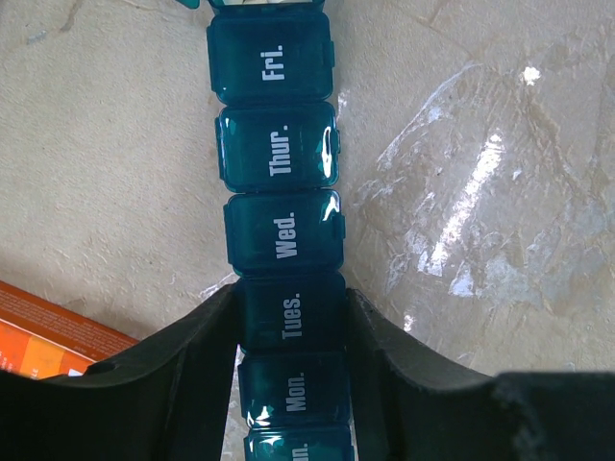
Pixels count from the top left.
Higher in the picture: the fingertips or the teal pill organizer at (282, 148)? The teal pill organizer at (282, 148).
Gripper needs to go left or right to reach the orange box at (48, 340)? Left.
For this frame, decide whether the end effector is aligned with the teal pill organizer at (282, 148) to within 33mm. No.
